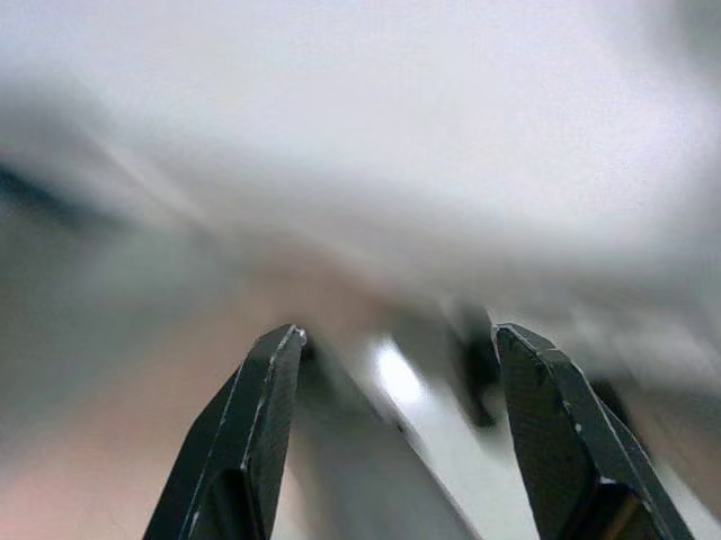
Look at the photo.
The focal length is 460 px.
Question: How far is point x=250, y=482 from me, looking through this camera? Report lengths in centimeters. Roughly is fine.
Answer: 7

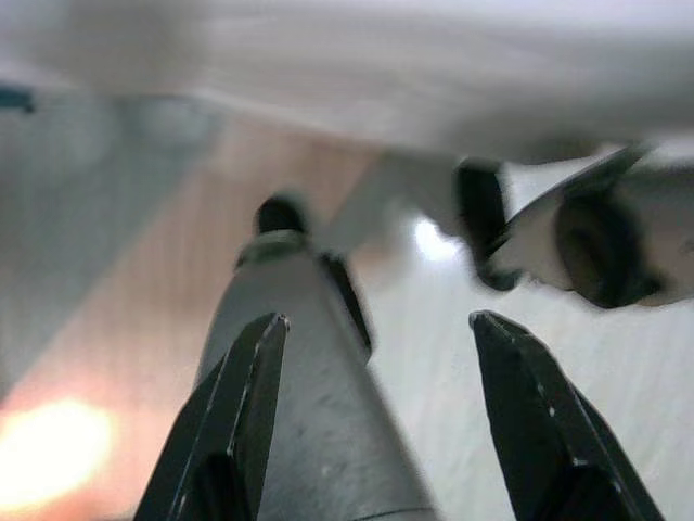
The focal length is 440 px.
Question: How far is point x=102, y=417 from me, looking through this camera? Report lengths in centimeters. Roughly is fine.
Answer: 64

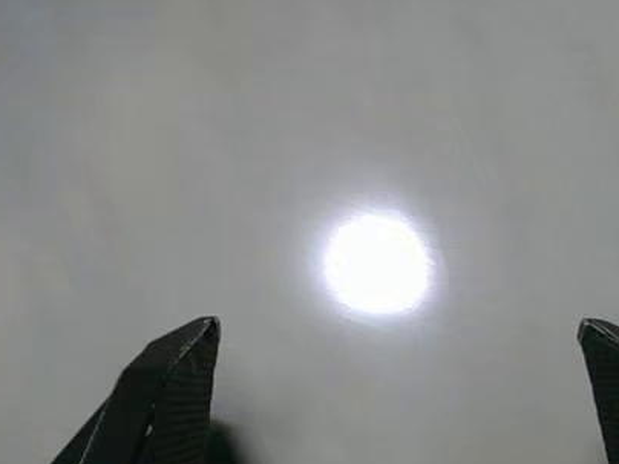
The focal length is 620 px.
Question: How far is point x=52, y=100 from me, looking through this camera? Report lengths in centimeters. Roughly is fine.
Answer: 85

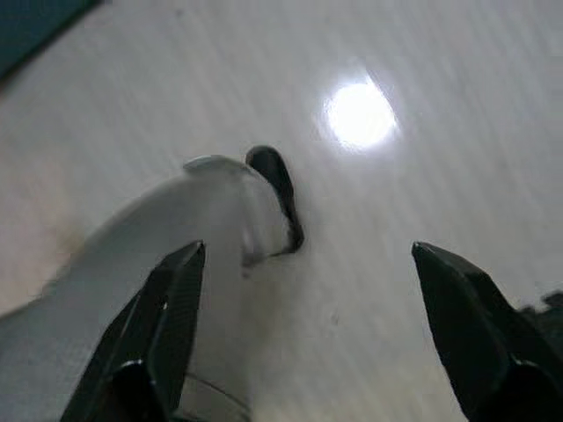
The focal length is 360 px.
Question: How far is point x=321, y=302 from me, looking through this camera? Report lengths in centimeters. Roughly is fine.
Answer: 61

